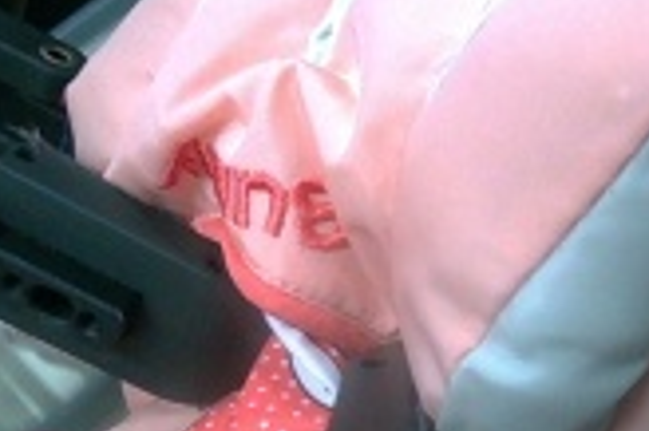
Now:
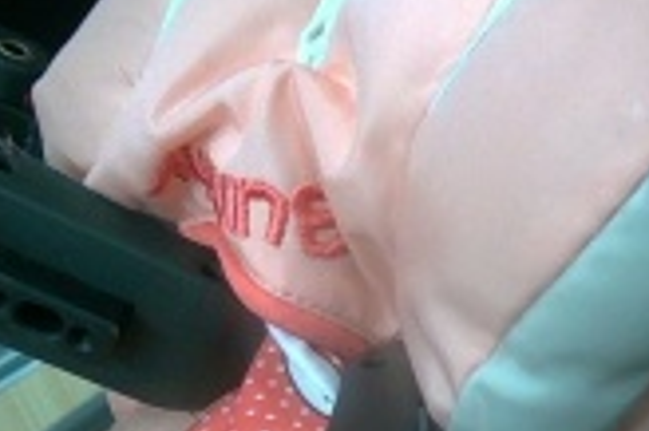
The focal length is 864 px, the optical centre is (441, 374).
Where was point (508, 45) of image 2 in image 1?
moved
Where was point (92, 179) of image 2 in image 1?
moved
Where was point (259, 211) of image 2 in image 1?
moved
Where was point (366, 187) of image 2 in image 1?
moved
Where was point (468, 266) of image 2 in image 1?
moved
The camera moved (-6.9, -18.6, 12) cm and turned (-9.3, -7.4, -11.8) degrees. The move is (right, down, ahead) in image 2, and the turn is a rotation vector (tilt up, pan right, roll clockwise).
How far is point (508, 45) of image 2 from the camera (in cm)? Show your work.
Match in image 1: it moved, so can't triangulate
Depth ≈ 7.2 cm
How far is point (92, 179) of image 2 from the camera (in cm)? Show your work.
Match in image 1: it moved, so can't triangulate
Depth ≈ 9.6 cm
